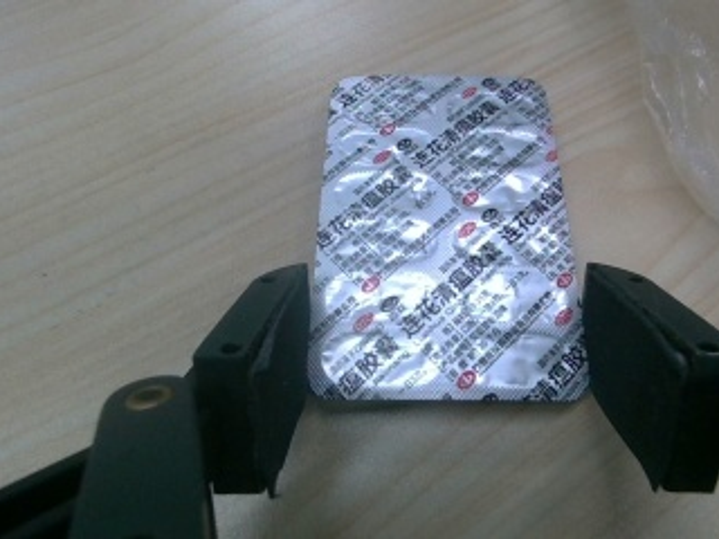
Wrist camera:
So how far away from us is the foil pill sheet near x=446, y=236 in this picture? [m] 0.094 m from the camera.
Would you say the spot at pixel x=562, y=407 or the spot at pixel x=180, y=162 is farther from the camera? Probably the spot at pixel x=180, y=162.
What is the Euclidean distance between the foil pill sheet near x=446, y=236 and the spot at pixel x=367, y=277? [m] It comes to 0.017 m.
Which is farther out, the spot at pixel x=405, y=138 or the spot at pixel x=138, y=55? That's the spot at pixel x=138, y=55.
Which of the spot at pixel x=214, y=288 and the spot at pixel x=367, y=277 is at the front, depth-wise? That's the spot at pixel x=367, y=277.
Estimate the camera's range to the spot at pixel x=338, y=358. [m] About 0.089 m from the camera.
